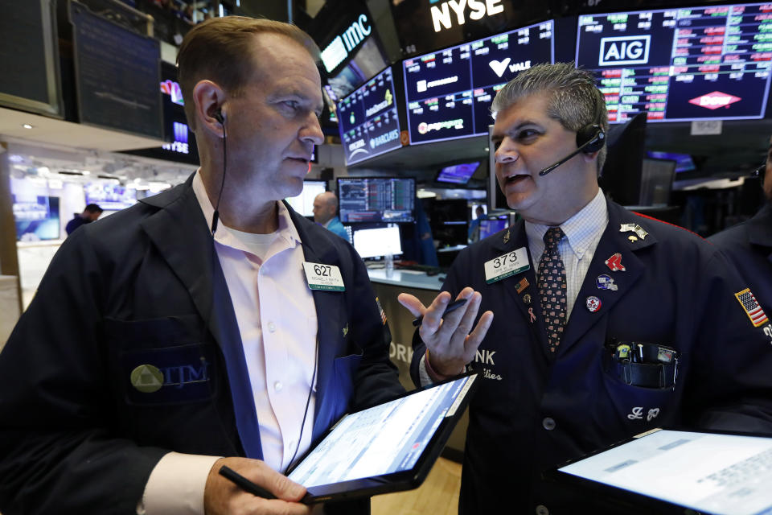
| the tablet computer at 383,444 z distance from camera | 22.2 in |
